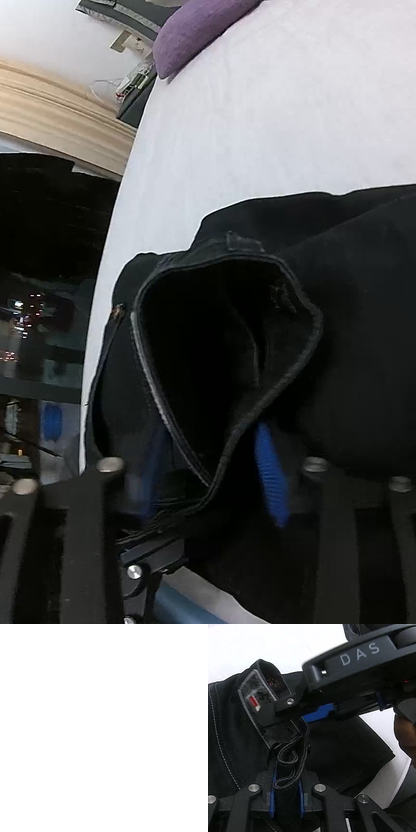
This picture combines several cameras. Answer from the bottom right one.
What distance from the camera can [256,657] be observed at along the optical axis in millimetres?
362

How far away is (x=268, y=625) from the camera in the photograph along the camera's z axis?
577mm

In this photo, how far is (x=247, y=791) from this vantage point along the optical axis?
67 mm

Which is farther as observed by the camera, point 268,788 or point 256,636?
point 256,636

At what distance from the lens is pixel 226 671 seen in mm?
297

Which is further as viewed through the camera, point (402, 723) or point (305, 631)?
point (305, 631)

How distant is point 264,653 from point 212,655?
6.71 inches

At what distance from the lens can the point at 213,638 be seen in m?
0.413

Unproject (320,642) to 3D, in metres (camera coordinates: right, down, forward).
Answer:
(0.049, -0.364, 0.539)

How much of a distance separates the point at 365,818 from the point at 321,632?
2.646 ft

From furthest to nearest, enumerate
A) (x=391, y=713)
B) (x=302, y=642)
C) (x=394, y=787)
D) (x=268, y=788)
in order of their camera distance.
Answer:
(x=302, y=642) → (x=391, y=713) → (x=394, y=787) → (x=268, y=788)

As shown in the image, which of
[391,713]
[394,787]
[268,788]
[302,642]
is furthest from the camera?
[302,642]

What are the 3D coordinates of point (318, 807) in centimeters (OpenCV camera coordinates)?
(0.4, 4.0, 6.6)

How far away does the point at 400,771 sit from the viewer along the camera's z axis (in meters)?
0.249

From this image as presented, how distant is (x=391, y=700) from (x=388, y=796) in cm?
20.6

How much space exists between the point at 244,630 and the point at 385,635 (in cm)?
67.6

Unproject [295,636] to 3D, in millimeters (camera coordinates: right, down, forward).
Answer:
(-54, -387, 522)

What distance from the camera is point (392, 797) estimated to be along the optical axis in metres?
0.214

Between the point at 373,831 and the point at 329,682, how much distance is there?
0.078 m

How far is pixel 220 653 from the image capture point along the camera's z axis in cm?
34.5

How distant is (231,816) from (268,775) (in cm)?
3.9

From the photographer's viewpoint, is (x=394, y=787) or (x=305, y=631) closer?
(x=394, y=787)

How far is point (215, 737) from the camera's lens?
0.156 metres
